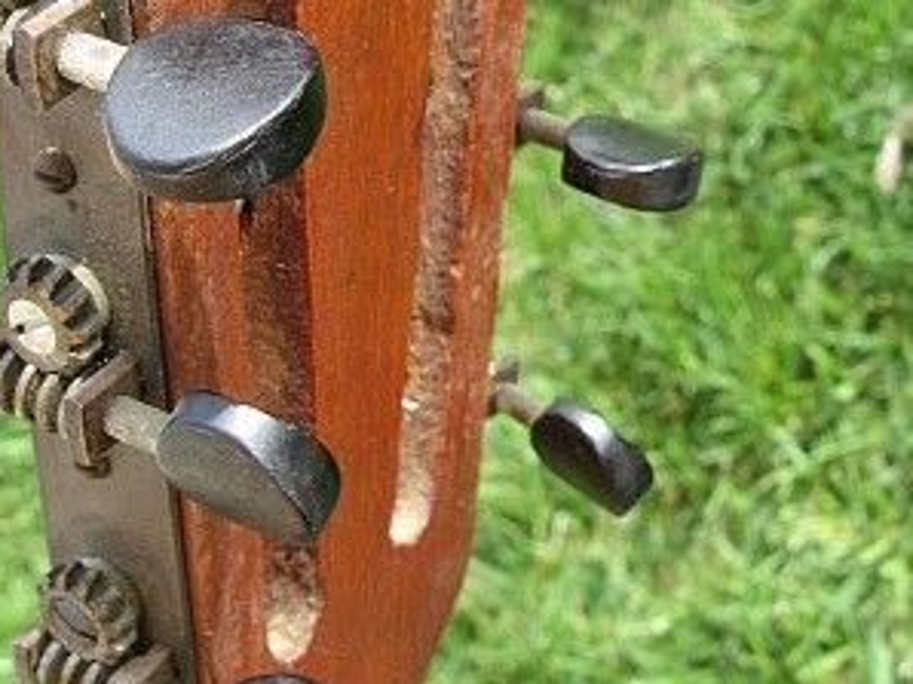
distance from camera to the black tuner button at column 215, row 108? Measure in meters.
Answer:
0.295 m, roughly.
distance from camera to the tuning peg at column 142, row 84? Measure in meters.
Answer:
0.299 m, roughly.
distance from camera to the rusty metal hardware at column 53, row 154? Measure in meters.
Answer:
0.338 m, roughly.
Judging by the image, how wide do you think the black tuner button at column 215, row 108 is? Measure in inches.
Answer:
Looks like 0.8 in.
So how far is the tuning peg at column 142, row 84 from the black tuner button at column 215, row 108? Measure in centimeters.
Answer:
It comes to 0.9 cm.
